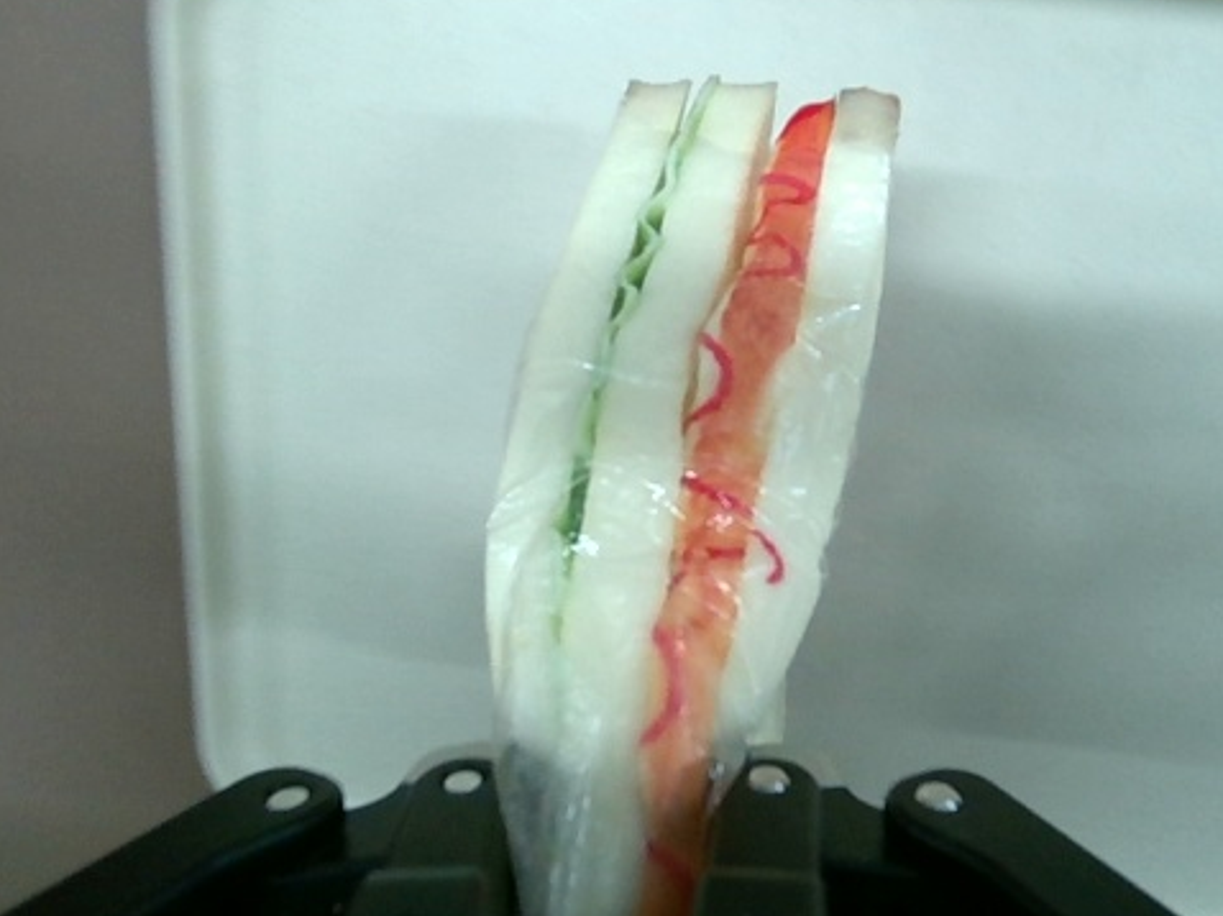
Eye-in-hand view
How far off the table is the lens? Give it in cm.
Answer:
24.9 cm
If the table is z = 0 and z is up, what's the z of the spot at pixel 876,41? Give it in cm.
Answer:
0.0 cm
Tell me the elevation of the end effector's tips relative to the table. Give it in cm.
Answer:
10.7 cm
